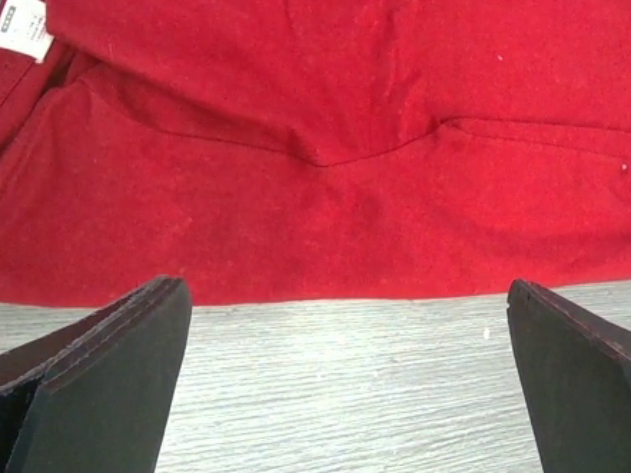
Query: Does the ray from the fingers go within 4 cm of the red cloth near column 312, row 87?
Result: no
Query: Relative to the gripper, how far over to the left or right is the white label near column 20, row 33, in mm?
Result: 139 mm to the left
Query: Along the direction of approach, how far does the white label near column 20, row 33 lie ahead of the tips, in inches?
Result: 5.1 in
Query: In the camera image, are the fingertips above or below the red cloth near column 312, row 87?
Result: below
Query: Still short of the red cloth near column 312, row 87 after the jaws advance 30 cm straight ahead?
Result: no
